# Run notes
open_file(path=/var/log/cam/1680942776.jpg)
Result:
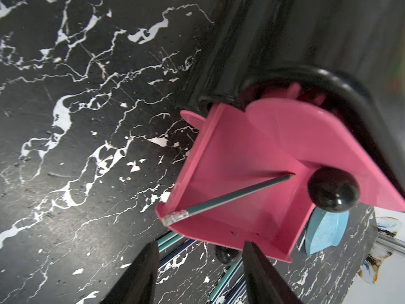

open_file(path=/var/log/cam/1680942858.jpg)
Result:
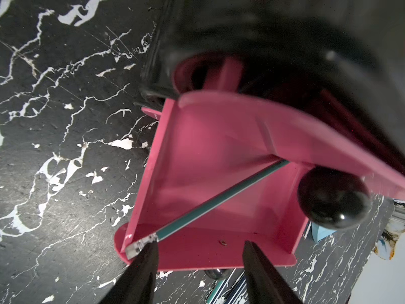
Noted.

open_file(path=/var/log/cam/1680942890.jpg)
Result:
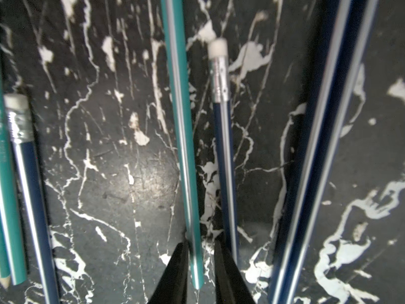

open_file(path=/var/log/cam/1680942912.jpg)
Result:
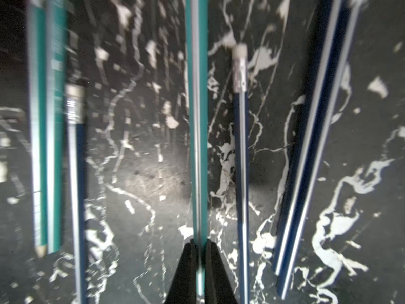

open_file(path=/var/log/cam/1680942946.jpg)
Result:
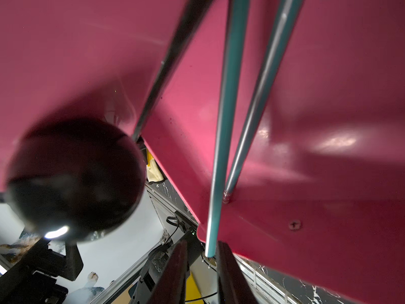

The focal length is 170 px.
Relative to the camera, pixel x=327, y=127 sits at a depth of 7.0 centimeters.
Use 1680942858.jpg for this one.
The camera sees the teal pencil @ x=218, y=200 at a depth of 12.8 centimeters.
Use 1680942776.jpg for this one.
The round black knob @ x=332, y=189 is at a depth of 11.9 centimeters.
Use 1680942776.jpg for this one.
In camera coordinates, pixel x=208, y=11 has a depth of 22.7 centimeters.
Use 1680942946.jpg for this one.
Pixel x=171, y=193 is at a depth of 47.7 centimeters.
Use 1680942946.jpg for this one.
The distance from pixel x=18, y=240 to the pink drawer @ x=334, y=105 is 70.0 centimeters.
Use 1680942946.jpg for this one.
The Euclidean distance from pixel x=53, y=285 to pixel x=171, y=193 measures 29.2 centimeters.
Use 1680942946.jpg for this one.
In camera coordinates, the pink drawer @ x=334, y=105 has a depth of 6.4 centimeters.
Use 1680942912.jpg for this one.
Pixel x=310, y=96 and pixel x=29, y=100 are 15.8 centimeters apart.
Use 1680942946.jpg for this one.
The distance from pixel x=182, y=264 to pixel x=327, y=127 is 8.3 centimeters.
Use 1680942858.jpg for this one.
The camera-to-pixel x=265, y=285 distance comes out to 6.9 centimeters.
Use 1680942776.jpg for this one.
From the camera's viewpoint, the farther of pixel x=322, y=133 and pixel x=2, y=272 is pixel x=2, y=272.
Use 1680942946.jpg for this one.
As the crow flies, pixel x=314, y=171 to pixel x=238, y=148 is 4.2 centimeters.
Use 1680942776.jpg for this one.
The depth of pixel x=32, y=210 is 16.5 centimeters.
